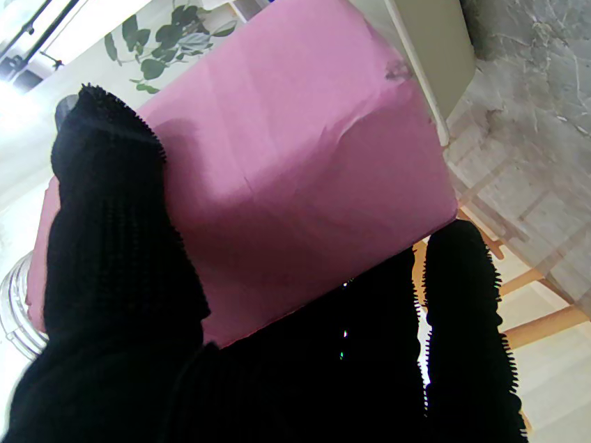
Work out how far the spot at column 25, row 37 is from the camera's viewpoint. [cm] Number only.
115.4
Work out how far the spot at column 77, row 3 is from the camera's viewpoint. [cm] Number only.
114.4
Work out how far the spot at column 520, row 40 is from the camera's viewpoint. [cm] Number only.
18.1
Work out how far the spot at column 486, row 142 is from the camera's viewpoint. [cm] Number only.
29.8
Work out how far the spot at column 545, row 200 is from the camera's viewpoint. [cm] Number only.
27.6
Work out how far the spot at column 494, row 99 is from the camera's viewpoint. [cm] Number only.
24.2
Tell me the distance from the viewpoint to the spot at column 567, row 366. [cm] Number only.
35.1
